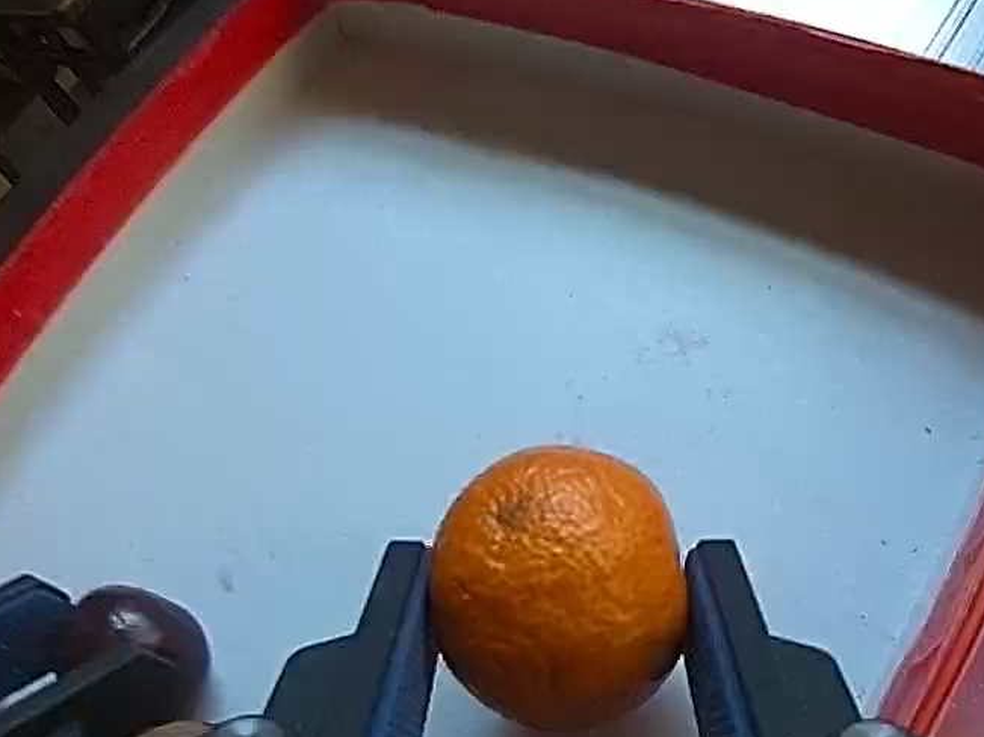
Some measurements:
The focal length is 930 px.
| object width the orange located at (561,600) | 0.029 m. |
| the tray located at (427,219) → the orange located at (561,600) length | 0.108 m. |
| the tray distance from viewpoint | 0.188 m. |
